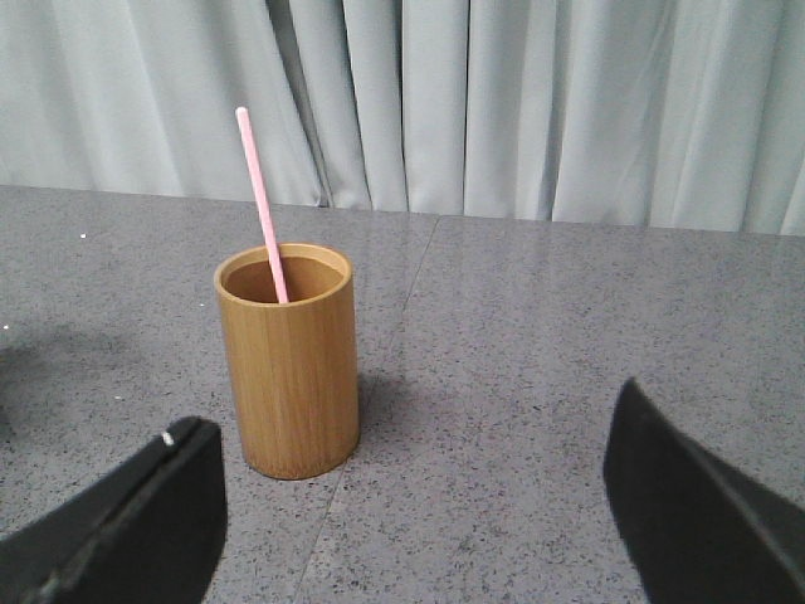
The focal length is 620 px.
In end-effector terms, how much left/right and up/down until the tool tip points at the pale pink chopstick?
9 centimeters to the left, then 1 centimeter up
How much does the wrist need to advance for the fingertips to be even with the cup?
22 centimeters
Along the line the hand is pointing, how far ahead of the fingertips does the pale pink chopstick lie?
29 centimeters
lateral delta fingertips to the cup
6 centimeters to the left
